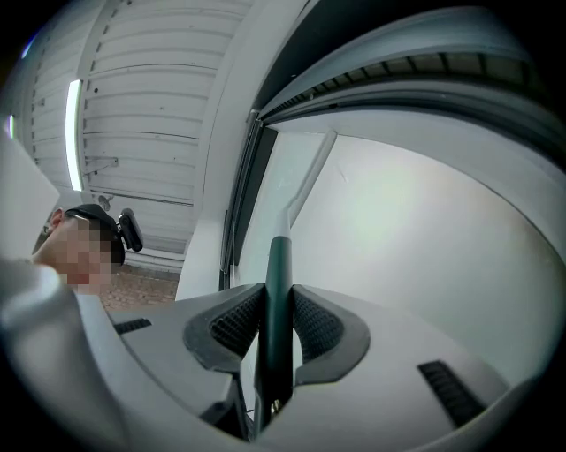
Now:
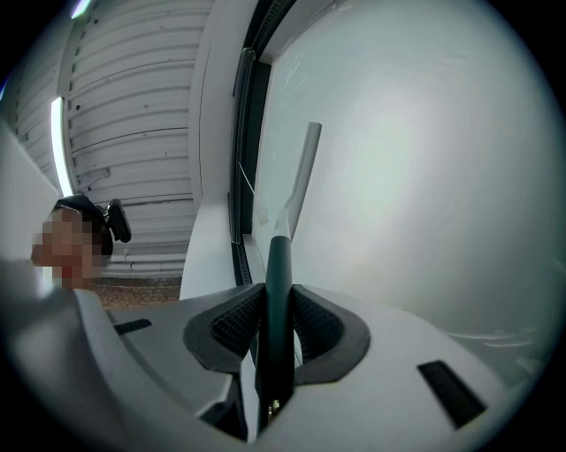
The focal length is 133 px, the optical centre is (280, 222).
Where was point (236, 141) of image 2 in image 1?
[234, 205]
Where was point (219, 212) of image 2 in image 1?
[216, 227]
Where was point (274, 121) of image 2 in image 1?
[266, 206]
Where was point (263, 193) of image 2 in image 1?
[250, 252]
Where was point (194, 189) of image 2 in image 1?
[195, 197]
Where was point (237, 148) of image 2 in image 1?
[234, 211]
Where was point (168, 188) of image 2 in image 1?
[171, 191]
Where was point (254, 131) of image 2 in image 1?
[251, 194]
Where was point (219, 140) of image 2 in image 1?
[226, 162]
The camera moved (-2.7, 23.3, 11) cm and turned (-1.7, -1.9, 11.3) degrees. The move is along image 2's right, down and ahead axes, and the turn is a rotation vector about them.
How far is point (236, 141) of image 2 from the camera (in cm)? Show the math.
In image 1: (234, 205)
Lens distortion: too large to triangulate
Depth by eye ≈ 41.3 cm
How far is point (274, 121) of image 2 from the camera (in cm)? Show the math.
In image 1: (266, 206)
Lens distortion: too large to triangulate
Depth by eye ≈ 32.9 cm
